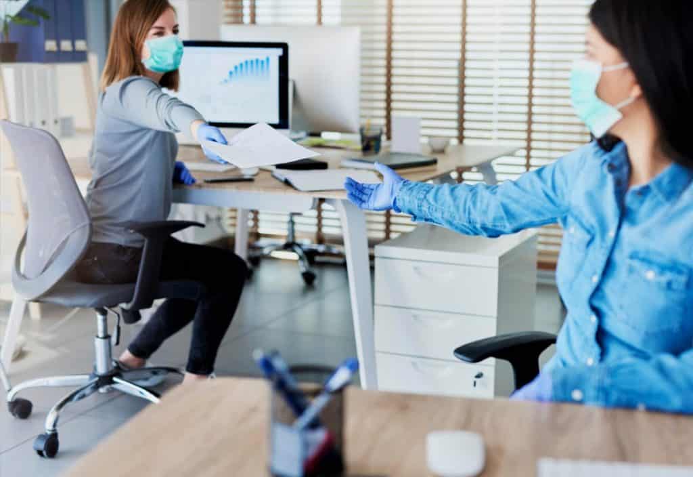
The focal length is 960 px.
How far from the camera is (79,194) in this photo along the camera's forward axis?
279 cm

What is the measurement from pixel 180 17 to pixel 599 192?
376 cm

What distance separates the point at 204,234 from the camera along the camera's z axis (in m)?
5.62

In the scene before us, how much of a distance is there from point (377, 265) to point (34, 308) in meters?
1.93

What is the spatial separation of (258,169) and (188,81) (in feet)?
1.81

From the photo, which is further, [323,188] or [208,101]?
[208,101]

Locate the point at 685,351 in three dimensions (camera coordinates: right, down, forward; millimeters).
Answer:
(534, 179, 1512)

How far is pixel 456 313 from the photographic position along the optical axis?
10.1 feet

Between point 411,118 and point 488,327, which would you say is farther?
point 411,118

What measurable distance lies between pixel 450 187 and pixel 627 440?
81cm

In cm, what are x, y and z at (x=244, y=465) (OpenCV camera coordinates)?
(-12, 26, 110)

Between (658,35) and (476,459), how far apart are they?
0.77 meters

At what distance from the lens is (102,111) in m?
2.98

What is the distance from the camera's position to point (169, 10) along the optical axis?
3.10 m

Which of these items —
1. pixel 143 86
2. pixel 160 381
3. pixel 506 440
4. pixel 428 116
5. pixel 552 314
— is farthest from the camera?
pixel 428 116

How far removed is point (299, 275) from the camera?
5.37 meters

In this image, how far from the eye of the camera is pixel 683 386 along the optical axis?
138cm

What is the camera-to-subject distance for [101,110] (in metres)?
2.98

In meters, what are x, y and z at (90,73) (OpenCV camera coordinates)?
(-1.35, -0.87, 5.05)

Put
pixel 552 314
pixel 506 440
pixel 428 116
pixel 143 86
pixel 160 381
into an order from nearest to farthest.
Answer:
pixel 506 440, pixel 143 86, pixel 160 381, pixel 552 314, pixel 428 116

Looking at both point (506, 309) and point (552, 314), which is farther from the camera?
point (552, 314)

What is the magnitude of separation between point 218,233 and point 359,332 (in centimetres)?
286

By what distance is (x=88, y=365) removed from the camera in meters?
3.70
